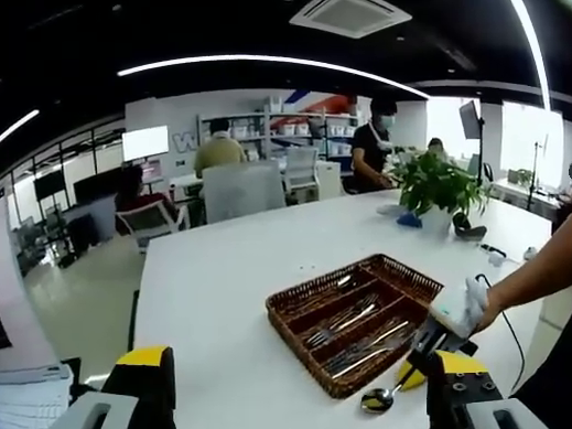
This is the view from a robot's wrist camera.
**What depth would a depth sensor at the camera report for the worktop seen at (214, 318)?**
0.466 m

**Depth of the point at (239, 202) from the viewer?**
1.262 m

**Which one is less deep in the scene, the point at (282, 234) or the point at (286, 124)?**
the point at (282, 234)

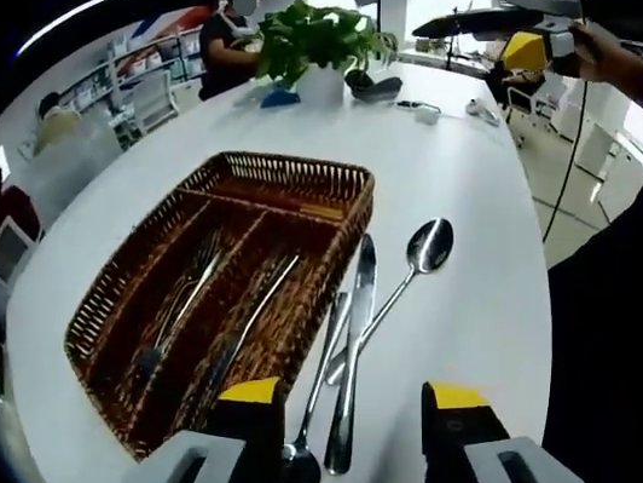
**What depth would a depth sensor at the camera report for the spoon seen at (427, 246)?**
0.241 m

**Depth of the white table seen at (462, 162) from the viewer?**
0.384 m

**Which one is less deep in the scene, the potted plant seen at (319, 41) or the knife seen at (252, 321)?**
the knife

